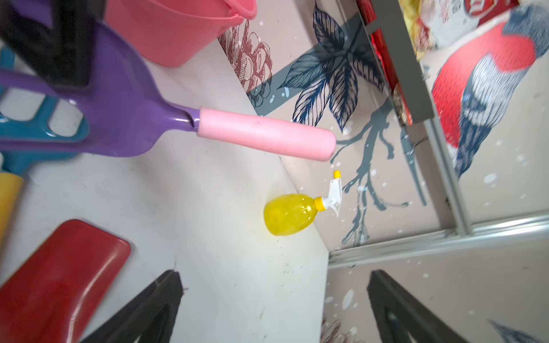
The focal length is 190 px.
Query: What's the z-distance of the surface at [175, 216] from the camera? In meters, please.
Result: I'd estimate 0.283 m.
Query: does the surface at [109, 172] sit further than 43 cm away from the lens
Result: nope
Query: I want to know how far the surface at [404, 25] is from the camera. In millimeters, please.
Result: 332 mm or so.
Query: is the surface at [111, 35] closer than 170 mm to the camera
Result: yep
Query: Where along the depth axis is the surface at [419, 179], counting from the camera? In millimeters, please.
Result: The depth is 594 mm.
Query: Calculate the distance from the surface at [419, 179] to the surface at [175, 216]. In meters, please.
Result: Just about 0.670 m.
